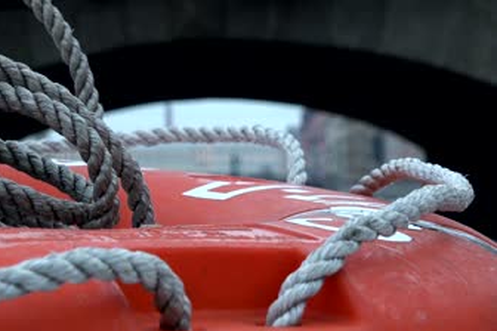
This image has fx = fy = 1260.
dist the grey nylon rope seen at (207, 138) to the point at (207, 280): 0.334 m
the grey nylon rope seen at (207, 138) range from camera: 0.816 m
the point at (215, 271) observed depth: 0.489 m
